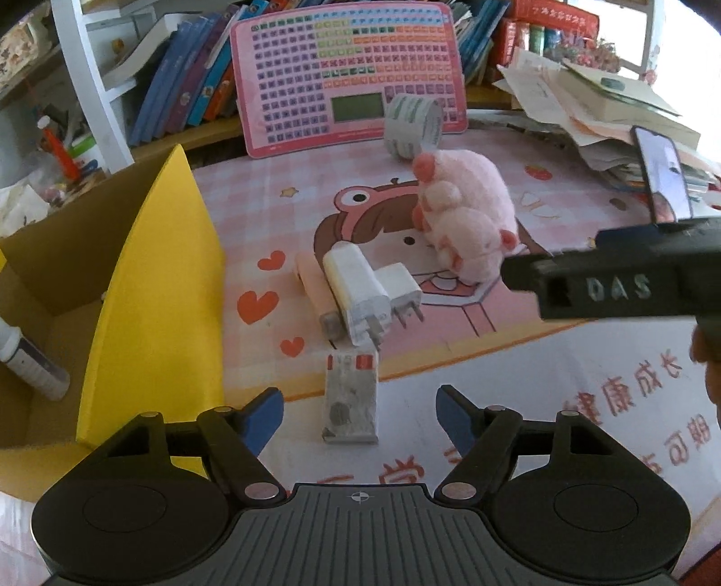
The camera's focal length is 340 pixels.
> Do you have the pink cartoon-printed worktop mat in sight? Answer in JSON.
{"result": true}
